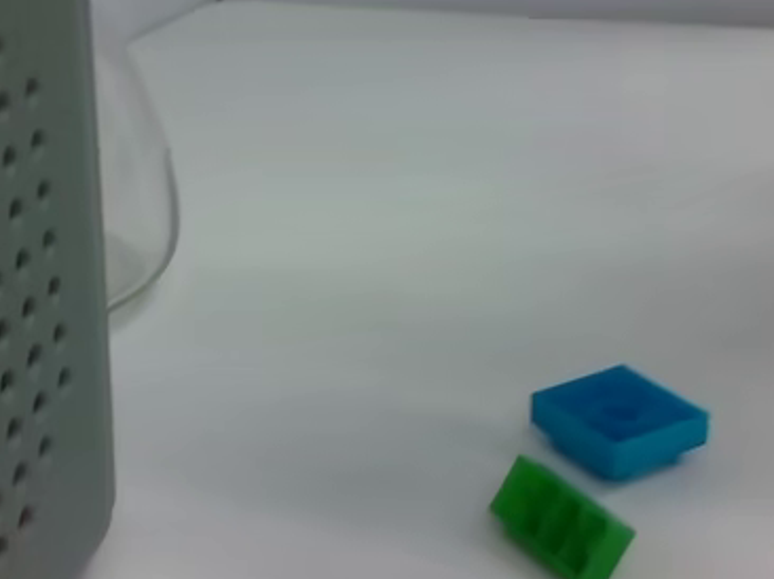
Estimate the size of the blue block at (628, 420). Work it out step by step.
Real span ≈ 3.5 cm
Endpoints: (556, 445), (686, 401)
Span in the image = sqrt((686 - 556)^2 + (445 - 401)^2) = 137 px
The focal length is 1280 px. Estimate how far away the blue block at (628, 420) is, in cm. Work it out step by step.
Depth = focal length * real span / span in the image = 1280 * 3.5 / 137 = 32.7 cm
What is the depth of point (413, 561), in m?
0.299
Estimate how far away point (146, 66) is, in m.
0.711
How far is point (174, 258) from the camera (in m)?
0.466
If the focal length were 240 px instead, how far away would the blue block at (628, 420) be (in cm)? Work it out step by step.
Depth = focal length * real span / span in the image = 240 * 3.5 / 137 = 6.1 cm
